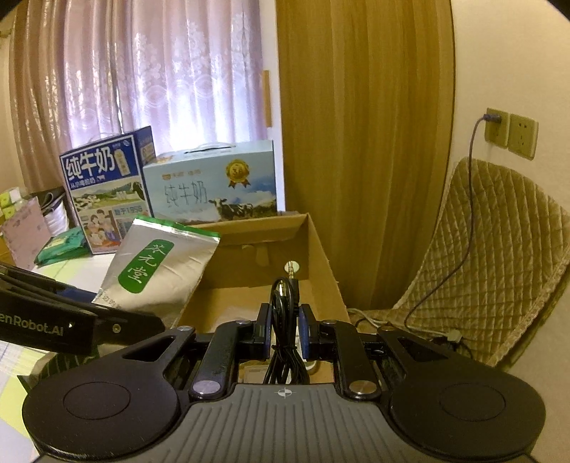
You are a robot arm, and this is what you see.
- Which is the more distant of point (377, 251) and point (256, 170)?
= point (377, 251)
- how far is point (293, 419) from point (422, 234) in real life
[inches] Digits only.
= 33.1
- Answer this for the image: point (422, 234) closer to the camera than point (388, 121)? Reply YES or NO.
= NO.
- camera to point (268, 194) distance pls
[inches] Digits only.
= 20.9
- What's the z-distance of point (493, 240) from the camera (inches)? Digits only.
= 18.1
- Length of the straight line joining point (388, 121) and point (256, 170) (inches)? Digits only.
= 13.8
